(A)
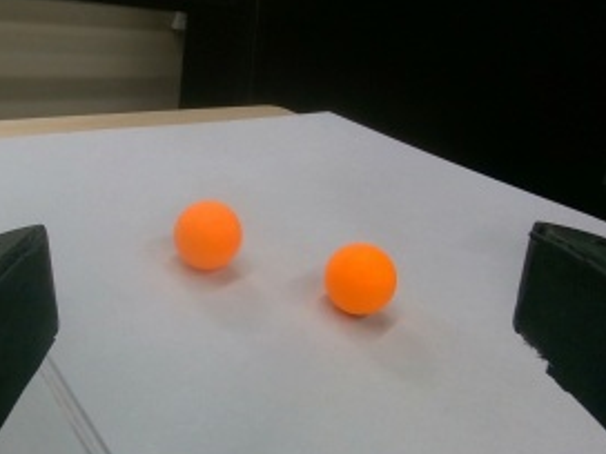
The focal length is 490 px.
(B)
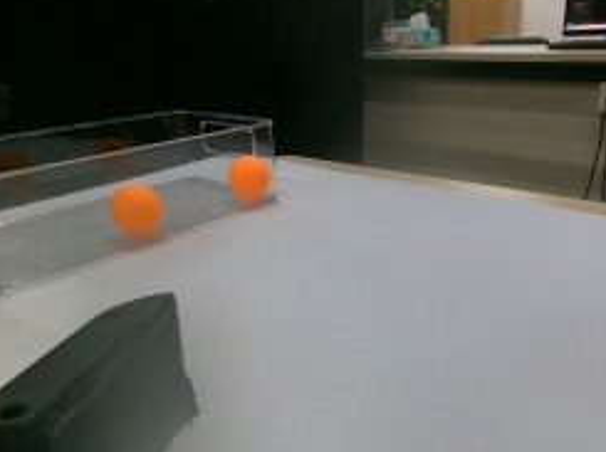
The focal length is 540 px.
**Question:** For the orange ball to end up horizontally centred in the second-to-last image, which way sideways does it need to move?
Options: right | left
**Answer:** right

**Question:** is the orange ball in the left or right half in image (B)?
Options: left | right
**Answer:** left

